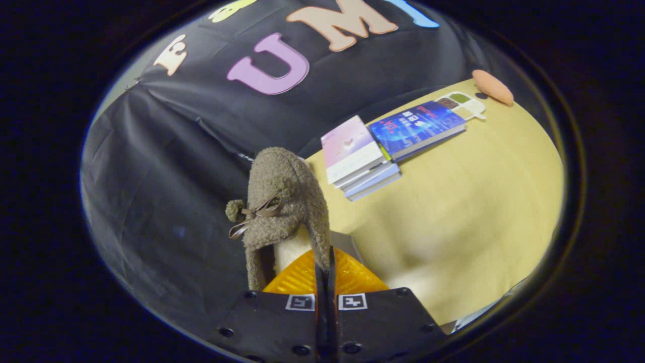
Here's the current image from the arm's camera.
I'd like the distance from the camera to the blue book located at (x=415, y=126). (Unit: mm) about 390 mm
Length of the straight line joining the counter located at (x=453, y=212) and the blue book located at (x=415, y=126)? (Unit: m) about 0.285 m
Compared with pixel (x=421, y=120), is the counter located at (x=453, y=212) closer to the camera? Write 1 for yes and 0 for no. 1
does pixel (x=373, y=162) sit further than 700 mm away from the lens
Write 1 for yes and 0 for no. 0
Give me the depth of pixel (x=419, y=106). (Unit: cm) about 42.8 cm
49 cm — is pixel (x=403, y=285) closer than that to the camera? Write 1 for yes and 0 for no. 1
